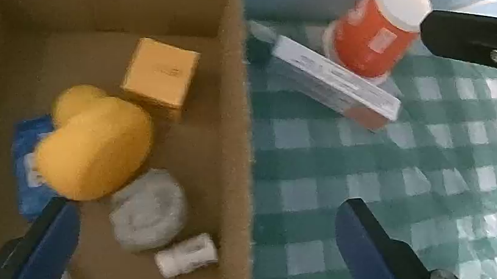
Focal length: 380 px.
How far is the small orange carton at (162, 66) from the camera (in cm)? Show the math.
True size ~ 5.3 cm
Edge pixels: (148, 104), (170, 45)
Size in pixels = sqrt((170 - 148)**2 + (104 - 45)**2) = 63 px
Depth = focal length * true size / size in pixels = 380 * 5.3 / 63 = 32.0 cm
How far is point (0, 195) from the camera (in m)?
0.284
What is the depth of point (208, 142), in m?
0.330
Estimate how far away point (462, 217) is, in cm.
32.7
